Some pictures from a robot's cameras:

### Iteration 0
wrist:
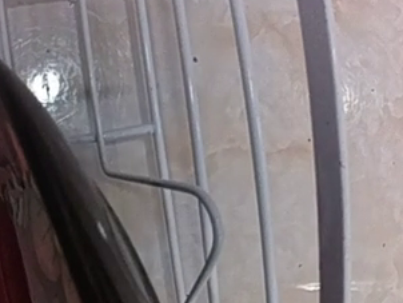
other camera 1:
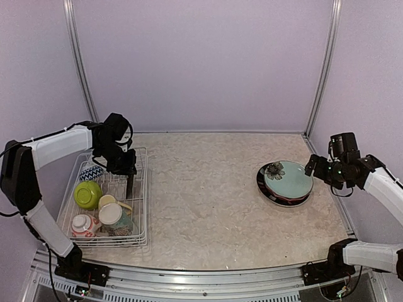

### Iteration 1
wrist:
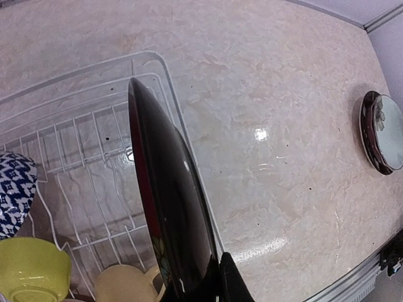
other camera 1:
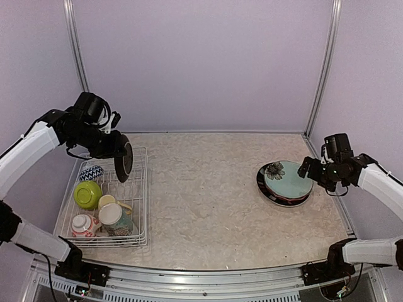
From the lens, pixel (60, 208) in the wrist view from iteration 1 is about 27.0 cm away.
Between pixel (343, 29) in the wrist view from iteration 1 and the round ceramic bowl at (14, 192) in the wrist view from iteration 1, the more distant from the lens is pixel (343, 29) in the wrist view from iteration 1.
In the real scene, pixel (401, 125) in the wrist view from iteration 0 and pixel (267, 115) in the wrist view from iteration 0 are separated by 8.1 cm, point to point.
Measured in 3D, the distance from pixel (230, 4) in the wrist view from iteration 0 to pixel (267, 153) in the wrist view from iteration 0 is 6.9 cm.
